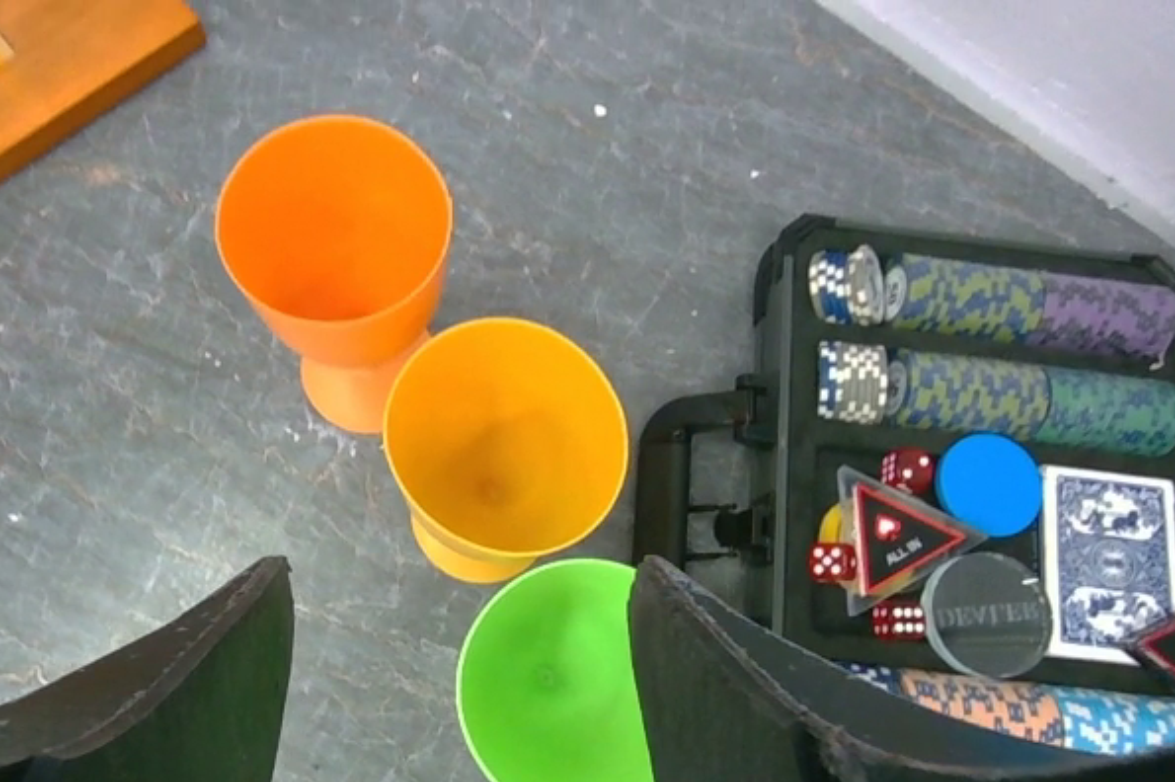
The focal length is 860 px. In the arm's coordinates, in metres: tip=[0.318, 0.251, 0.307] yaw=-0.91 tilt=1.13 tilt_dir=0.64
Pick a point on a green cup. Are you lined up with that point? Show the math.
Green cup: at (546, 682)
Spot straight below the gripper: (444, 646)
Gap right in the image ≈ 0.044 m
Gap up in the image ≈ -0.019 m
Image right, in the arm's axes = (cos(yaw), sin(yaw)) = (cos(-0.91), sin(-0.91)) = (0.614, -0.790)
Image up, in the arm's axes = (-sin(yaw), cos(yaw)) = (0.790, 0.614)
Move = gap right × image right + gap up × image up = 0.044 × (0.614, -0.790) + (-0.019) × (0.790, 0.614) = (0.012, -0.046) m
Target = tip + move = (0.318, 0.251) + (0.012, -0.046) = (0.330, 0.205) m
Distance to move = √(0.012² + (-0.046)²) = 0.048 m
Lined up (within 0.02 m)? 0.048 ≥ 0.02, so no
